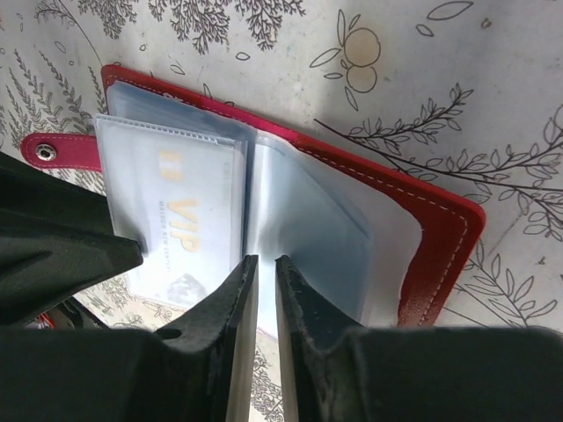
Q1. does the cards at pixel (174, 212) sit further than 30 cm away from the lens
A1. No.

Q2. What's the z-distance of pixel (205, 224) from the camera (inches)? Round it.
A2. Approximately 6 in.

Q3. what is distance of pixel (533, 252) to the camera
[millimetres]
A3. 99 mm from the camera.

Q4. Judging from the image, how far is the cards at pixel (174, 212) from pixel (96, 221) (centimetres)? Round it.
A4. About 4 cm, straight-line.

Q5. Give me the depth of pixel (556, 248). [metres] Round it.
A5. Pixel (556, 248) sits about 0.10 m away.

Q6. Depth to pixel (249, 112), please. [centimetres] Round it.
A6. It's roughly 13 cm from the lens.

